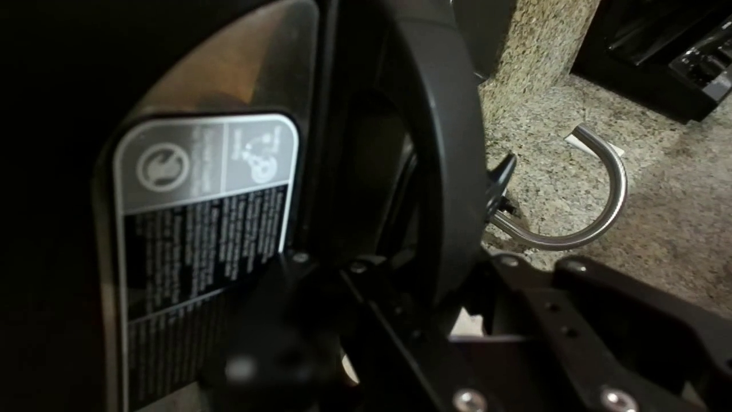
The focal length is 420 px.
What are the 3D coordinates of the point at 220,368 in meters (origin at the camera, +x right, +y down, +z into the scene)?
(-0.031, 0.033, 0.087)

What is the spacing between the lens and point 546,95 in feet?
3.565

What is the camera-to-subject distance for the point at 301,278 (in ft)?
0.406

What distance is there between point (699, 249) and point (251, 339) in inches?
36.12

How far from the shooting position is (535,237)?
0.703 meters

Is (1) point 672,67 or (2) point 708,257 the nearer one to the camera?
(2) point 708,257

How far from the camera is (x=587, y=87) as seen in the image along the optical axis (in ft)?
3.673

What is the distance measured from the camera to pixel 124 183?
0.351ft

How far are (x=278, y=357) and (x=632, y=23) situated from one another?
1.340m

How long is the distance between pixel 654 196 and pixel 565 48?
42.8 centimetres

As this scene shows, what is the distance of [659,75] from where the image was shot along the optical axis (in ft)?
3.388

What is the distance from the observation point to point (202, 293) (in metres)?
0.134

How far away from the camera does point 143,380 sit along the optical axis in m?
0.133

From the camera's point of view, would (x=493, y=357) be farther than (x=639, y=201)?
No

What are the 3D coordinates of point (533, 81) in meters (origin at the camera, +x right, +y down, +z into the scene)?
(0.403, -0.308, 1.029)

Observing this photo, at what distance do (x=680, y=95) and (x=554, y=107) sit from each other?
0.293 meters

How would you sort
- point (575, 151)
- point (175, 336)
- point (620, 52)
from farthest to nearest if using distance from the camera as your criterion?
point (620, 52), point (575, 151), point (175, 336)

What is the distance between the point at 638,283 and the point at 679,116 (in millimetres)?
1165

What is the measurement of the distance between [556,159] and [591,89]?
1.109 feet

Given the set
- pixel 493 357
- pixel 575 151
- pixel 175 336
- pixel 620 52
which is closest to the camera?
pixel 493 357

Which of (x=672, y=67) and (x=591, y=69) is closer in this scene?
(x=672, y=67)

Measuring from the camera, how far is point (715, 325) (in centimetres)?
11.1

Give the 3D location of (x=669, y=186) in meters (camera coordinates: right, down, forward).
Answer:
(0.626, -0.042, 0.874)
